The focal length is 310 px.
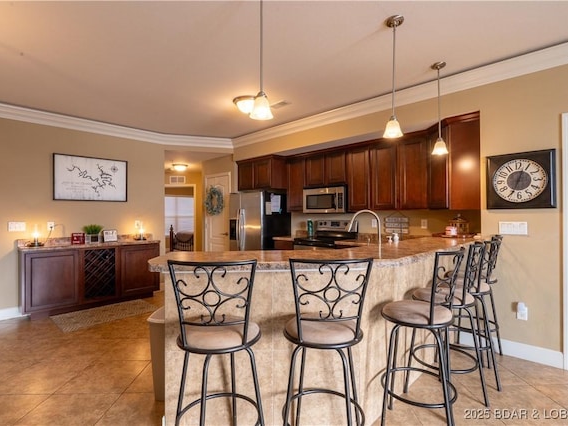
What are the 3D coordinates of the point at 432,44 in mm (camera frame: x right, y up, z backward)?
(1194, 1353, -2492)

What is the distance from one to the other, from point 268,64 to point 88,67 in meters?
1.66

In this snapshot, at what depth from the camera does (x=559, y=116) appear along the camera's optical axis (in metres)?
2.52

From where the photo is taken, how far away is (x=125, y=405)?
83.6 inches

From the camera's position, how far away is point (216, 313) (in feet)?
6.01

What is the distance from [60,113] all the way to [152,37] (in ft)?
8.73

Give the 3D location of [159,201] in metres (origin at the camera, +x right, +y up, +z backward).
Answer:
(-2.10, 0.19, -5.29)

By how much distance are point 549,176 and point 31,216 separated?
5.72 metres

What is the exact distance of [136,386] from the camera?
2.35 m

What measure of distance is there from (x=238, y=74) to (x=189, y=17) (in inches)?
34.7

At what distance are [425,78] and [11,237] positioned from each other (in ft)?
17.1

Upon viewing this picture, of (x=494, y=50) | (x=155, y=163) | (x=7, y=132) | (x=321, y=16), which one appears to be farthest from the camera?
(x=155, y=163)

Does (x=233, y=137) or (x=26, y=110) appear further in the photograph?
(x=233, y=137)

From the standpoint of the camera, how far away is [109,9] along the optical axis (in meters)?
2.08

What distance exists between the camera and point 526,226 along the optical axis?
8.80 ft

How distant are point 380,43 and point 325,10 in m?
0.64

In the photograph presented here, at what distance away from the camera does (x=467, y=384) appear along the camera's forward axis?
235 centimetres

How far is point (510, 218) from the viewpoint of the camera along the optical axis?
277 centimetres

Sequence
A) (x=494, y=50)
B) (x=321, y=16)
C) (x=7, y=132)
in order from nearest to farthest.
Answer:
(x=321, y=16)
(x=494, y=50)
(x=7, y=132)

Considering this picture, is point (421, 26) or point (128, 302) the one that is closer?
point (421, 26)

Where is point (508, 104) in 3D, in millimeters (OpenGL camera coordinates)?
(2011, 971, -2771)

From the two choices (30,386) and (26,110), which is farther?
(26,110)

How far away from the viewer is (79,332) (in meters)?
3.41
